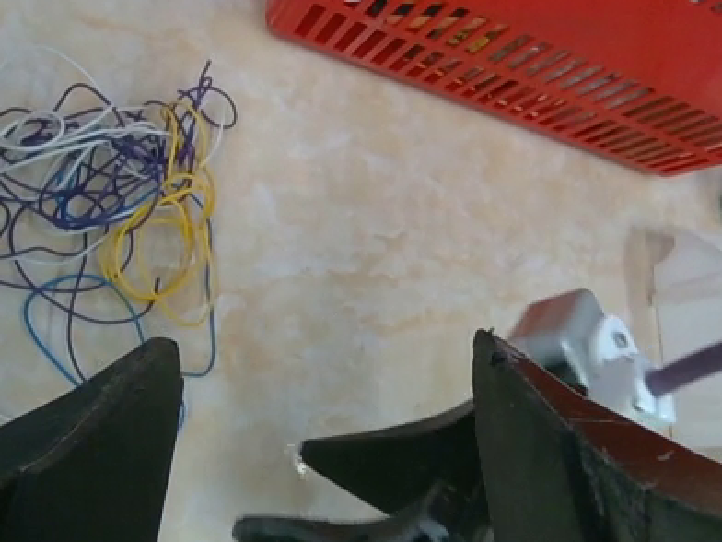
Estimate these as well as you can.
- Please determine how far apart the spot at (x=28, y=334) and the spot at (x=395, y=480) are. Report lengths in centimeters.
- ~20.3 centimeters
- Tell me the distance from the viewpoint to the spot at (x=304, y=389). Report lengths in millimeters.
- ~437 millimeters
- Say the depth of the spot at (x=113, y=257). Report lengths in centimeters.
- ~39.5 centimeters
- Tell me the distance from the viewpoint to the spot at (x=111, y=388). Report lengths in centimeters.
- ~11.0 centimeters
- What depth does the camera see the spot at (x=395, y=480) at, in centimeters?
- ~34.3 centimeters
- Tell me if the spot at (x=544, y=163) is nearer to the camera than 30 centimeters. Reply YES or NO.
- NO
